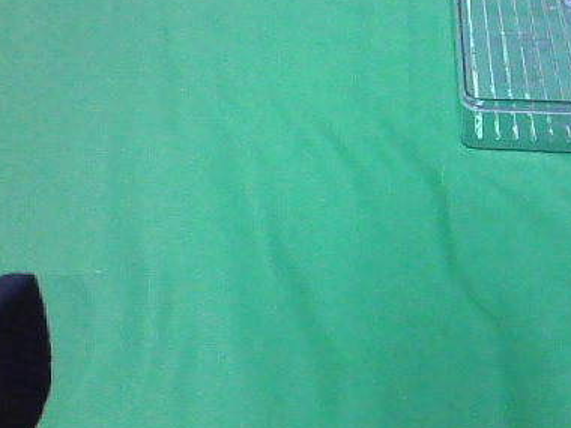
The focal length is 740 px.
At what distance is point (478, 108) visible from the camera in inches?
16.70

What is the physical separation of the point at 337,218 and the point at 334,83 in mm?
106

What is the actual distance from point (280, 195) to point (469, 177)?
4.47 inches

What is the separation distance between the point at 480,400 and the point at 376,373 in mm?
51

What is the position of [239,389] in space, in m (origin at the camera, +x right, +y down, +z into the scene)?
(-0.022, 0.084, 0.377)

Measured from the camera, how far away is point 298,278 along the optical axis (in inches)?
16.05

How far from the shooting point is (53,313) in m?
0.406

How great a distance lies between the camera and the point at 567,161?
440mm

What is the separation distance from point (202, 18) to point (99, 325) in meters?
0.235

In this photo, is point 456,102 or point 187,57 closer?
point 456,102

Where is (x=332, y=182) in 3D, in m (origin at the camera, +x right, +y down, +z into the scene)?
(0.028, -0.019, 0.441)

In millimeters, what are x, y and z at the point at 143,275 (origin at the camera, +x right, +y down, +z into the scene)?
(-76, 32, 415)

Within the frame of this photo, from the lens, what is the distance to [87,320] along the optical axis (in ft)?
1.320

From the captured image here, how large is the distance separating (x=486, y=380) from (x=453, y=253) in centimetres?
7.2

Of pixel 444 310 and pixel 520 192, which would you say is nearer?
pixel 444 310

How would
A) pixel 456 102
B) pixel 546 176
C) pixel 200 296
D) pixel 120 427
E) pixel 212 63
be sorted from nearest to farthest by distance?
pixel 120 427, pixel 200 296, pixel 546 176, pixel 456 102, pixel 212 63

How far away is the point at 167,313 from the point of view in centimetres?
40.2

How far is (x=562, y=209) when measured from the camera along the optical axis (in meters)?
0.422

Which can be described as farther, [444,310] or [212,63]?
[212,63]

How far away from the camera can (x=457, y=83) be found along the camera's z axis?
18.96 inches

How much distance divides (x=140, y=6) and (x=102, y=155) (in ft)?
0.448

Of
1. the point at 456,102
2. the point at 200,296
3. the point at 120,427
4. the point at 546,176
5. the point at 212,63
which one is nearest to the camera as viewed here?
the point at 120,427

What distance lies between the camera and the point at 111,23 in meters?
0.527
